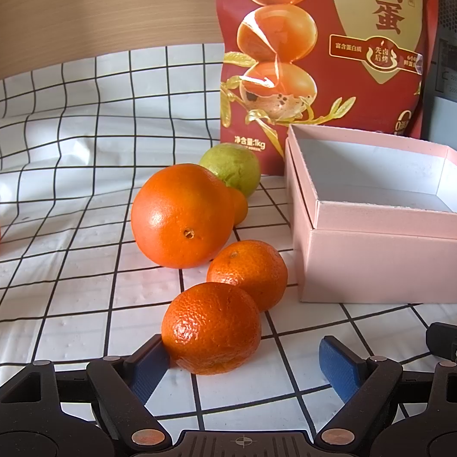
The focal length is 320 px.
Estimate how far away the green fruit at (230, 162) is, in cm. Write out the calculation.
Real span ~ 5.3 cm
Opposite edges: (211, 147), (258, 183)
Span in the image = sqrt((258 - 211)**2 + (183 - 147)**2) = 59 px
Depth = focal length * real span / span in the image = 320 * 5.3 / 59 = 28.7 cm
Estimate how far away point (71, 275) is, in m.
0.213
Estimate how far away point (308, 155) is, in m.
0.320
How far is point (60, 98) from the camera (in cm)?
33.2
